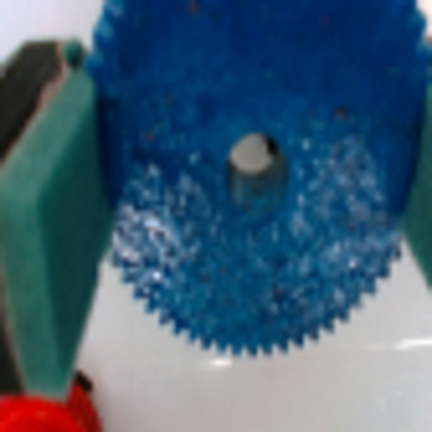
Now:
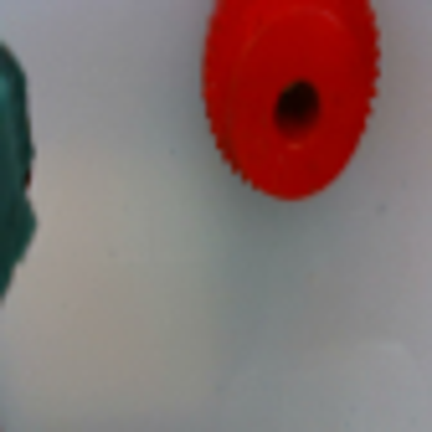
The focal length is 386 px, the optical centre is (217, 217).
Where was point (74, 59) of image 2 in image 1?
out of view
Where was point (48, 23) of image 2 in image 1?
out of view
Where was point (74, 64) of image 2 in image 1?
out of view
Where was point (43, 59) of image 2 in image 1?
out of view
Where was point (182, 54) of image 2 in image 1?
out of view
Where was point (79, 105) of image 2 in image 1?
out of view
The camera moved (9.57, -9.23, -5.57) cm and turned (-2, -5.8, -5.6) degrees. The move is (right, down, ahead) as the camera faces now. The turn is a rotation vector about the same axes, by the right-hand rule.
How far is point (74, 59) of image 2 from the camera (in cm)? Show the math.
In image 1: out of view, so can't triangulate
Depth by eye ≈ 29.8 cm
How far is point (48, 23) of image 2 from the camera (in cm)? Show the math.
In image 1: out of view, so can't triangulate
Depth by eye ≈ 28.4 cm
